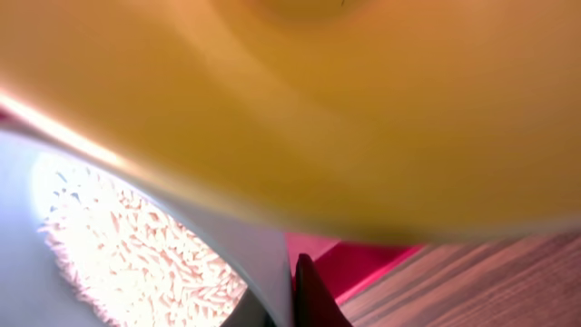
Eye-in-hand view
What is the distance between the camera and point (418, 228)? Reply in plain English.
Judging by eye, point (418, 228) is 11.8 centimeters from the camera.
Could you estimate how far point (540, 75) is from the camera? Reply in plain English.
Seen from the camera, point (540, 75) lies at a depth of 9.9 centimeters.
How far away does point (26, 207) sit from the point where this was shot? Reply in plain English.
Seen from the camera, point (26, 207) lies at a depth of 9.2 centimeters.
Checking: how far is point (28, 121) from my camera right now? Reply in plain English.
The scene depth at point (28, 121) is 9.1 centimeters.
camera to point (67, 56) distance pls
Reply in plain English.
Looking through the camera, point (67, 56) is about 8.6 centimeters away.
What's the depth to point (270, 103)? Reply in plain English.
From where the picture was taken, point (270, 103) is about 9.9 centimeters away.
How much is the distance from point (270, 103) to point (67, 56)? Reply in plain English.
The distance from point (270, 103) to point (67, 56) is 6.2 centimeters.
